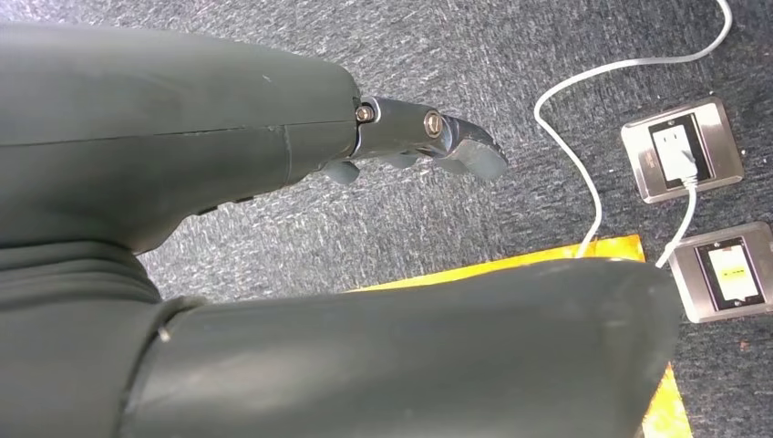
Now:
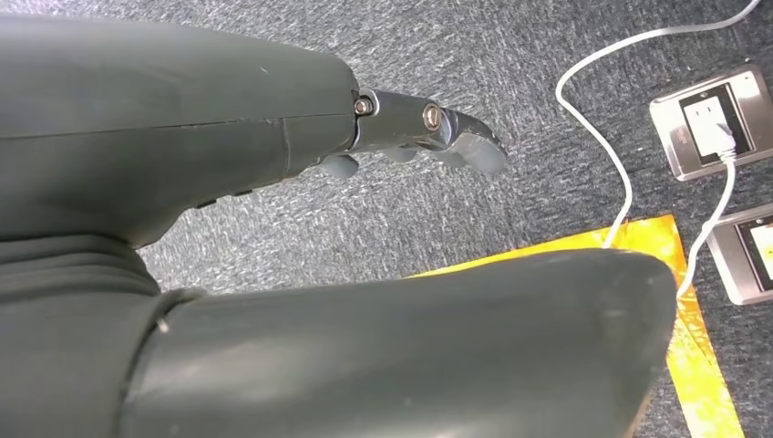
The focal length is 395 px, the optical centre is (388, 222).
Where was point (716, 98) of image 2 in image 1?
[681, 126]
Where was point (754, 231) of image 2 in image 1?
[711, 253]
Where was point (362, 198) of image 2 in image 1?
[343, 204]
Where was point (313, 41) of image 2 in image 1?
[301, 46]
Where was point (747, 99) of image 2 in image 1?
[709, 129]
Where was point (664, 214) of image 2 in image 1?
[631, 234]
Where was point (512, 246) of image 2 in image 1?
[487, 258]
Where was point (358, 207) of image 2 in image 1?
[339, 213]
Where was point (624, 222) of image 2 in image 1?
[594, 239]
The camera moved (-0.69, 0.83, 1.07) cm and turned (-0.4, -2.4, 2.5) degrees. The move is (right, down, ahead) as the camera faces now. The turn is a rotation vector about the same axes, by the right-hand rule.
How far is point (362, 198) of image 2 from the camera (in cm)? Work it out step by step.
In image 1: (343, 204)
Lens distortion: small
Without the rotation = (343, 204) rotated by (0.4, 2.4, -2.5) degrees = (359, 203)
Shift in y = 203 - 198 = 5 px, too small to triangulate
Depth by eye ≈ 71.7 cm
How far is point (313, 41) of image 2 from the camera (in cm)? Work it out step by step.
In image 1: (301, 46)
Lens distortion: small
Without the rotation = (301, 46) rotated by (0.4, 2.4, -2.5) degrees = (310, 48)
Shift in y = 48 - 41 = 7 px, too small to triangulate
Depth by eye ≈ 71.3 cm
